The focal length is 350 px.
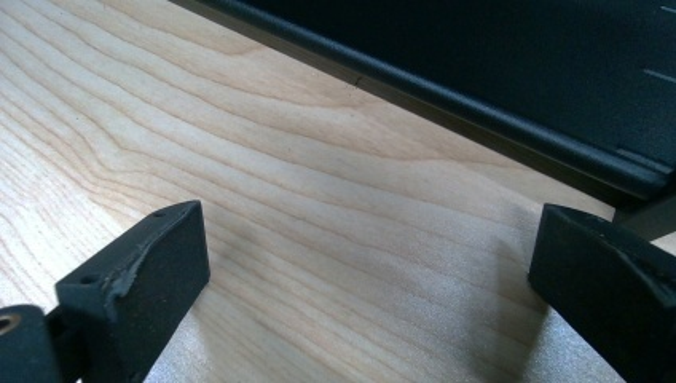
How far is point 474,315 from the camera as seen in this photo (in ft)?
0.413

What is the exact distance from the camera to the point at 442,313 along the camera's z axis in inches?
4.99

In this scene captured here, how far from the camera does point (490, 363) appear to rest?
0.387 ft

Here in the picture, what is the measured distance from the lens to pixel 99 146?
6.43 inches

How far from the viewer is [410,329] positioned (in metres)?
0.126

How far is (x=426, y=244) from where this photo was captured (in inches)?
5.34
